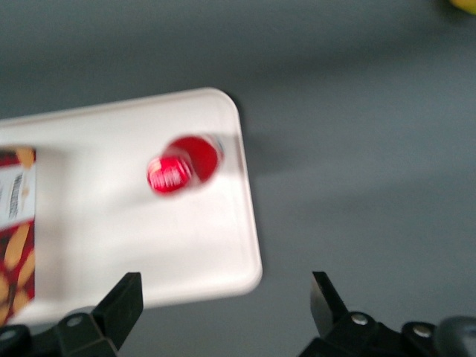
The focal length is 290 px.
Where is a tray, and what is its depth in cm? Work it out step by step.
Pixel: (149, 245)
Edge pixels: (36, 218), (248, 187)
Span in pixels = √((248 - 36)² + (218 - 187)²) = 214 px
True span ≈ 28.2 cm
Depth = focal length × true span / span in pixels = 290 × 28.2 / 214 = 38.2 cm
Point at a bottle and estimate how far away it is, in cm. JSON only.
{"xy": [182, 165], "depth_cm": 22.6}
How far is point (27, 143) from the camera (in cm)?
36.2
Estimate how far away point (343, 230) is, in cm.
38.3
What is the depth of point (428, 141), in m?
0.368
